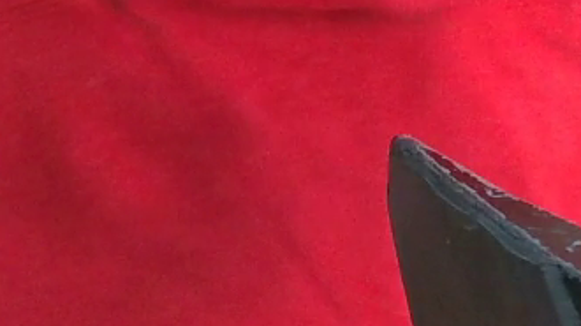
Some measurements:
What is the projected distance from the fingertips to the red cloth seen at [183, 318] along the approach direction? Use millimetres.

9

